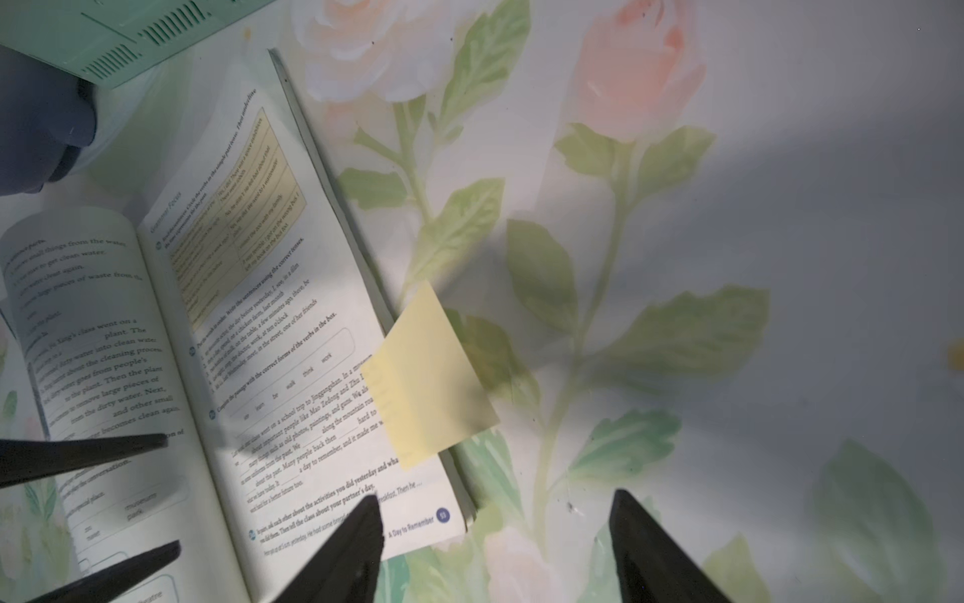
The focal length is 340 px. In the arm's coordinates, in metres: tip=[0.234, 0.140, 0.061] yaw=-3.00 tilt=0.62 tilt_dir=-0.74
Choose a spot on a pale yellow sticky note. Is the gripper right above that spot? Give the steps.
Pale yellow sticky note: pixel (433, 405)
Where the gripper would land: (537, 436)
Gap right in the picture ~ -0.043 m
Gap up in the picture ~ 0.011 m
Picture right, in the arm's axes = (cos(yaw), sin(yaw)) = (cos(-3.00), sin(-3.00)) = (-0.990, -0.141)
Picture up, in the arm's axes = (-sin(yaw), cos(yaw)) = (0.141, -0.990)
Move = gap right * picture right + gap up * picture up = -0.043 * (-0.990, -0.141) + 0.011 * (0.141, -0.990) = (0.044, -0.005) m
Goal = tip + move = (0.234, 0.140) + (0.044, -0.005) = (0.278, 0.135) m
Length of the move = sqrt(0.044**2 + (-0.005)**2) = 0.044 m
Lined up (within 0.02 m)? 0.044 >= 0.02, so no
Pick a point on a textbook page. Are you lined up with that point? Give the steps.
Textbook page: pixel (102, 369)
Where the gripper would land: (537, 436)
Gap right in the picture ~ -0.243 m
Gap up in the picture ~ 0.015 m
Picture right, in the arm's axes = (cos(yaw), sin(yaw)) = (cos(-3.00), sin(-3.00)) = (-0.990, -0.141)
Picture up, in the arm's axes = (-sin(yaw), cos(yaw)) = (0.141, -0.990)
Move = gap right * picture right + gap up * picture up = -0.243 * (-0.990, -0.141) + 0.015 * (0.141, -0.990) = (0.243, 0.019) m
Goal = tip + move = (0.234, 0.140) + (0.243, 0.019) = (0.477, 0.159) m
Length of the move = sqrt(0.243**2 + 0.019**2) = 0.244 m
Lined up (within 0.02 m)? 0.244 >= 0.02, so no
